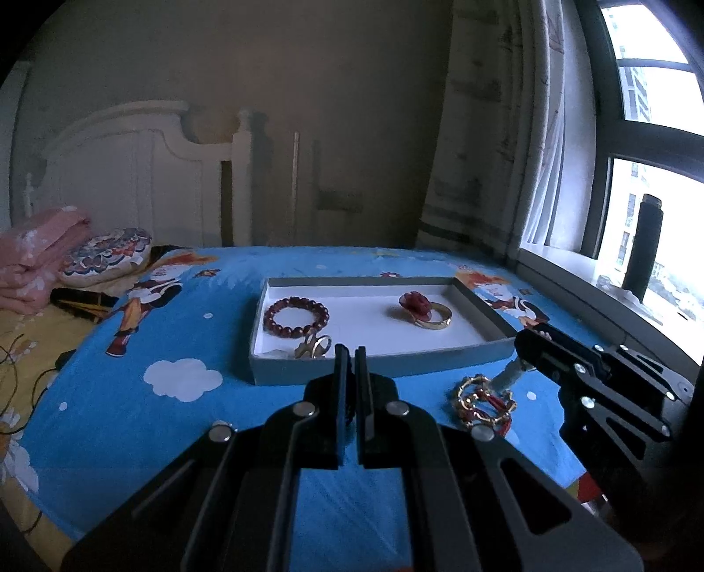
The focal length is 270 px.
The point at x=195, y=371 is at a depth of 23.1 cm.
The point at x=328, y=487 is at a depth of 14.8 cm.
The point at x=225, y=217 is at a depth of 96.2 cm.
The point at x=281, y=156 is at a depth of 92.9 cm.
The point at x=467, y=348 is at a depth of 25.7 cm.
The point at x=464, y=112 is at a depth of 70.1 cm.
